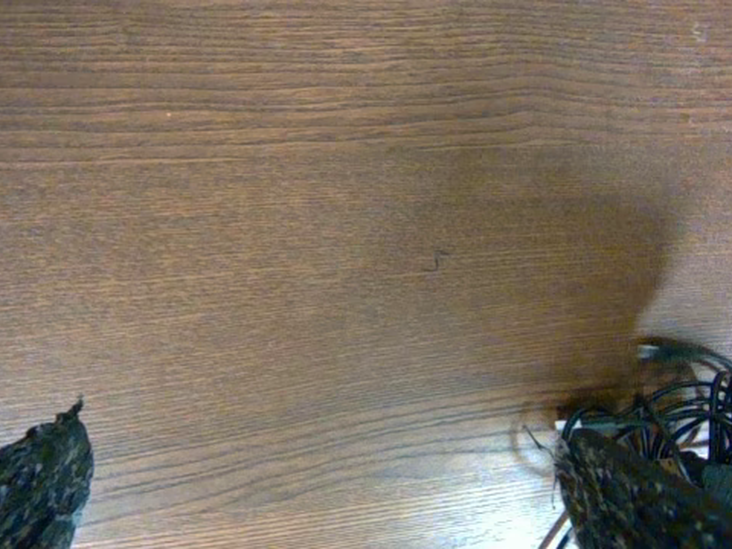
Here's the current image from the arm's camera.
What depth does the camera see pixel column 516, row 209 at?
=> 259 mm.
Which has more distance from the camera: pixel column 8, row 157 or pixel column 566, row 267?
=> Pixel column 566, row 267.
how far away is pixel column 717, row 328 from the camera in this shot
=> 291 mm.
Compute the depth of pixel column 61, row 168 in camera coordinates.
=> 211 mm.
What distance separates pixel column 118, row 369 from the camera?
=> 223 mm.
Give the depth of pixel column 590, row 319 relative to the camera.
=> 274 mm.
